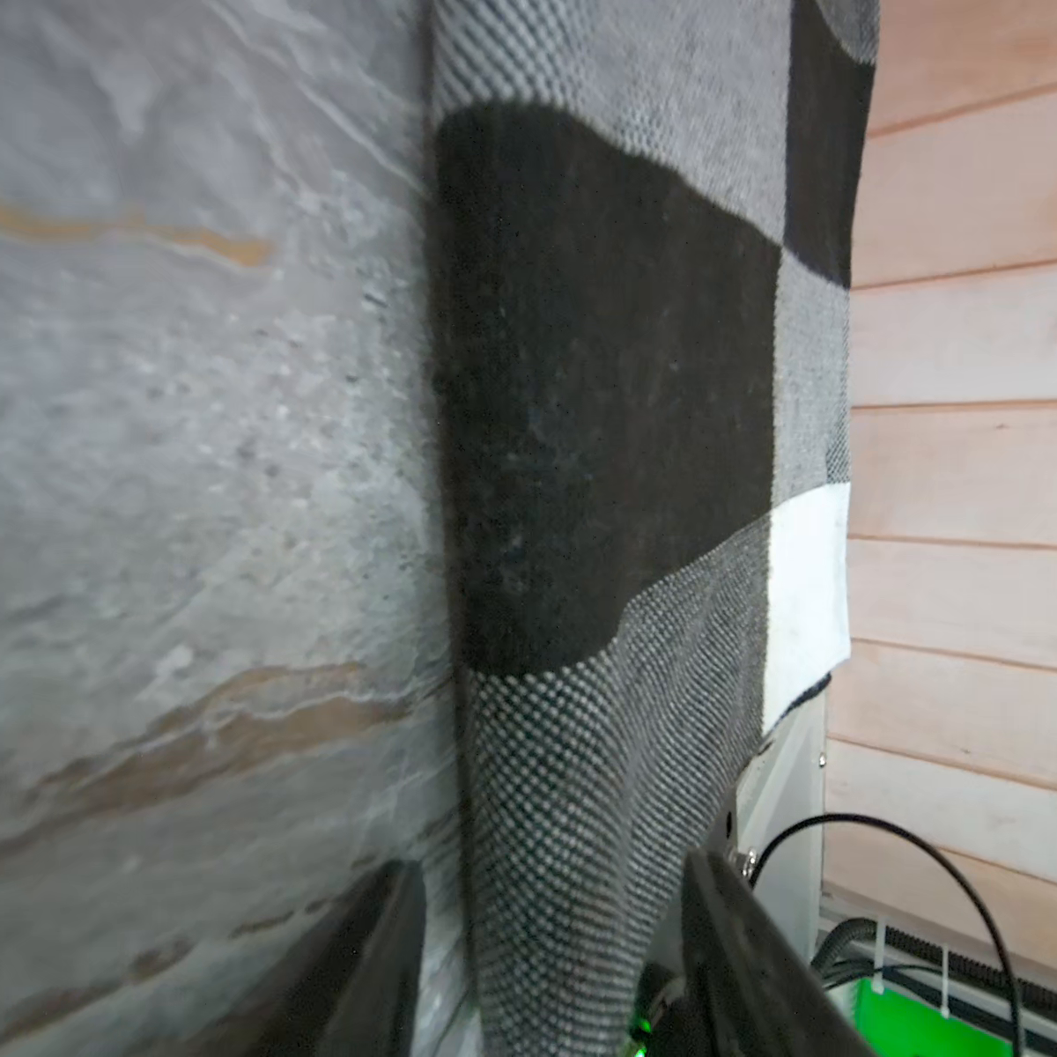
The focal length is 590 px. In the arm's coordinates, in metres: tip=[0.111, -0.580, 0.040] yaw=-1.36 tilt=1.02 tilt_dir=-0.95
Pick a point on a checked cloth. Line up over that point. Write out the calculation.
Checked cloth: pixel (602, 366)
Spot straight below the gripper: (556, 872)
Offset right in the image ~ 0.007 m
Offset up in the image ~ 0.074 m
Image right, in the arm's axes = (cos(yaw), sin(yaw)) = (cos(-1.36), sin(-1.36)) = (0.209, -0.978)
Image up, in the arm's axes = (-sin(yaw), cos(yaw)) = (0.978, 0.209)
Move = offset right * image right + offset up * image up = 0.007 * (0.209, -0.978) + 0.074 * (0.978, 0.209) = (0.074, 0.009) m
Target = tip + move = (0.111, -0.580) + (0.074, 0.009) = (0.185, -0.571) m
Distance to move = sqrt(0.074**2 + 0.009**2) = 0.075 m
Lined up before moving (within 0.02 m)? 0.075 >= 0.02, so no
